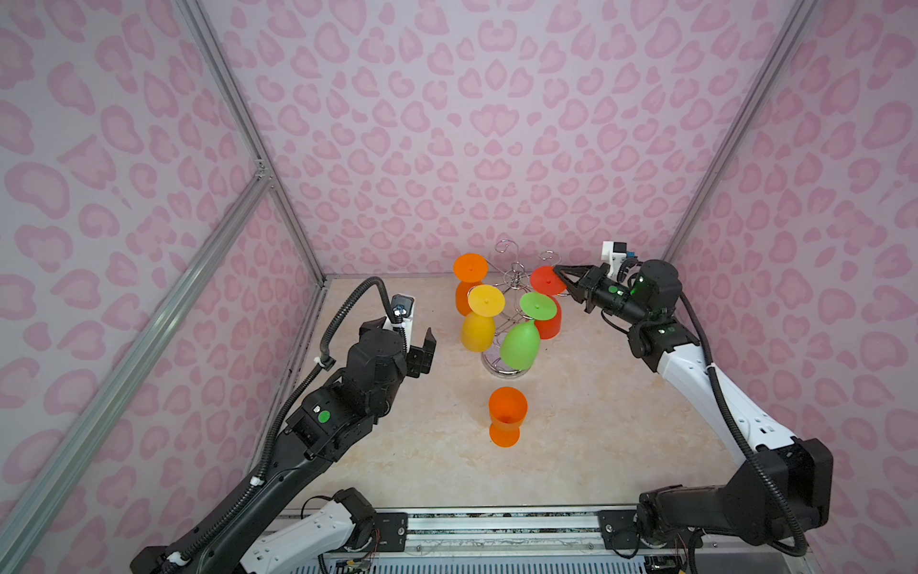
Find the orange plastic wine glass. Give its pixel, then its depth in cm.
(508, 410), 75.7 cm
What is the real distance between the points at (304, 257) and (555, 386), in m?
0.89
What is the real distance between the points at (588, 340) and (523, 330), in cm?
40.0
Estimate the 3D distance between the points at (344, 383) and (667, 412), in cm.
81.9
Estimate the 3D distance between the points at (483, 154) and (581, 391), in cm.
68.3
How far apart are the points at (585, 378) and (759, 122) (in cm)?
74.2
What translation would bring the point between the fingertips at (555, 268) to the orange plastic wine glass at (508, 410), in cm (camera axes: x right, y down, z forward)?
-9.4, 29.7, 2.2
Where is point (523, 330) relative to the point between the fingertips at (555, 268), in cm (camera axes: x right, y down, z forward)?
-6.5, 12.8, 0.9
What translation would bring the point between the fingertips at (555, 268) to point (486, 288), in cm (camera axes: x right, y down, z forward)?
-14.1, 4.1, -0.6
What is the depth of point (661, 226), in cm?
112.7
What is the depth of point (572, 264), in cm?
124.3
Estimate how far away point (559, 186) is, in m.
1.02
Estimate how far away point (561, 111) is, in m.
0.87
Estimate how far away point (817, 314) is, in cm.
72.2
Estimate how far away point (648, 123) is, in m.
0.89
